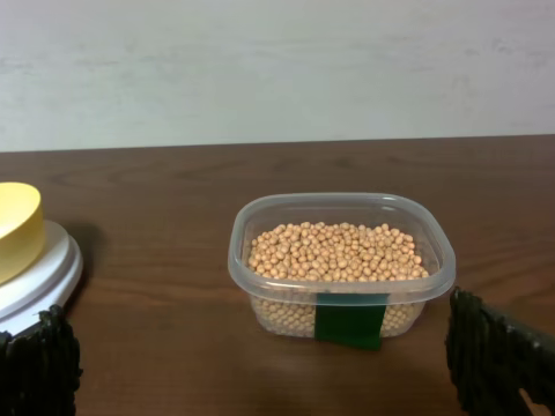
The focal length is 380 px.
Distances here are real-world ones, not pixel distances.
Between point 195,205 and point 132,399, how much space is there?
251 mm

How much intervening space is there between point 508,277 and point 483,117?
0.345m

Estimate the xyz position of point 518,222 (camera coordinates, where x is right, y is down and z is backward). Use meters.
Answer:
(0.258, 0.015, -0.418)

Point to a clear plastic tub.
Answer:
[341,262]

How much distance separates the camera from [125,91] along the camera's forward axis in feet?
1.864

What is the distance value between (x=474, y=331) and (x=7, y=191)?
0.395m

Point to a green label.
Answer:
[349,321]

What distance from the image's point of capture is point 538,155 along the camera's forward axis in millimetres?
556

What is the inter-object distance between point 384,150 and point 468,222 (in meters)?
0.198

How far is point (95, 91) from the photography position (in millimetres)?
567

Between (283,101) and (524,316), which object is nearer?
(524,316)

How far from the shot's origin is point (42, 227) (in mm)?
318

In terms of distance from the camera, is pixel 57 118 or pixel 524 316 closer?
pixel 524 316

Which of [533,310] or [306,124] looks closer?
[533,310]

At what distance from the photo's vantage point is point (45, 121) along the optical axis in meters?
0.592

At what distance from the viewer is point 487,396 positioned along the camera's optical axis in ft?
0.277

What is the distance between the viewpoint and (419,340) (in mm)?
293

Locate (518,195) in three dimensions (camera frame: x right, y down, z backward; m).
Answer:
(0.286, -0.015, -0.464)

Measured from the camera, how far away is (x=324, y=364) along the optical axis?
0.276 m
